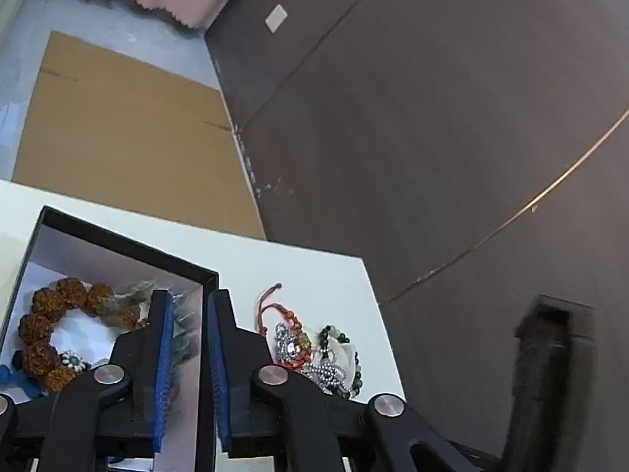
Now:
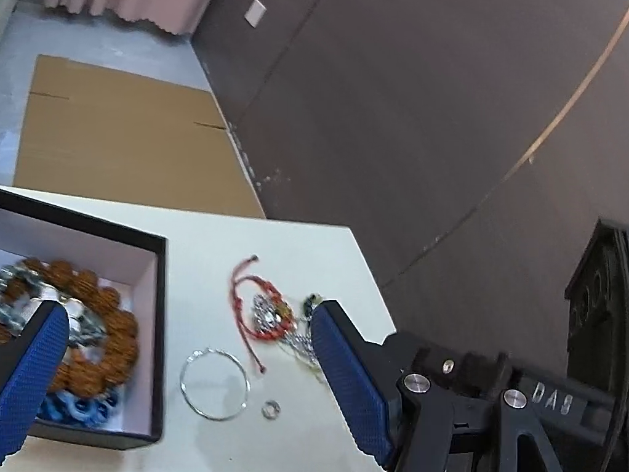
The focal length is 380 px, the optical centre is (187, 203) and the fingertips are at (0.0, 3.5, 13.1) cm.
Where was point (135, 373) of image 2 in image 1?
[175, 408]
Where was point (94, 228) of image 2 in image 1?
[142, 254]
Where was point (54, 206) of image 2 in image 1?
[103, 230]
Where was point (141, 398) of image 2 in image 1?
[186, 435]
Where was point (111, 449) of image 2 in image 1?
out of view
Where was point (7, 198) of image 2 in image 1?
[56, 217]
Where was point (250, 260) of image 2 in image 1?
[274, 288]
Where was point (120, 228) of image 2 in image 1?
[170, 258]
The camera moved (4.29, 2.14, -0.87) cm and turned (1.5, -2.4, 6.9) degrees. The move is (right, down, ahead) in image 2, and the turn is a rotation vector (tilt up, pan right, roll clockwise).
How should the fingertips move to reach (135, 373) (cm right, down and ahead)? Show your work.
In image 1: (175, 408)
Lens distortion: too large to triangulate
Depth by eye ≈ 19.2 cm
Right of the camera ≈ -2.9 cm
Down from the camera ≈ 9.3 cm
From the fingertips = (right, down, depth) - fingertips = (-2.9, 9.3, 19.2) - (0.0, 3.5, 13.1) = (-2.9, 5.8, 6.1) cm
Is that point where the fingertips would close? no
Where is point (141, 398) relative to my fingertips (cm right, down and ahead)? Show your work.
In image 1: (186, 435)
Lens distortion: too large to triangulate
Depth by eye ≈ 17.2 cm
Right of the camera ≈ -2.3 cm
Down from the camera ≈ 9.8 cm
From the fingertips = (right, down, depth) - fingertips = (-2.3, 9.8, 17.2) - (0.0, 3.5, 13.1) = (-2.3, 6.3, 4.1) cm
Is that point where the fingertips would close? no
